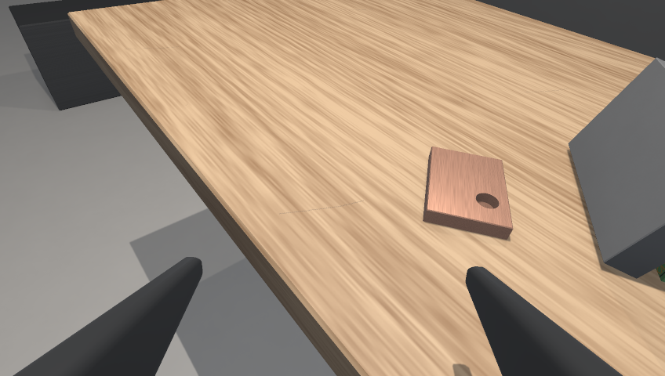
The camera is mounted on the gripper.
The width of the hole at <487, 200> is 1.4cm.
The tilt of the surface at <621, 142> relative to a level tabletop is 75°.
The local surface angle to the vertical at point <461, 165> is 90°.
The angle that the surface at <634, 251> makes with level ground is 90°.
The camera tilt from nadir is 48°.
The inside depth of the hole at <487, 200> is 0.7cm.
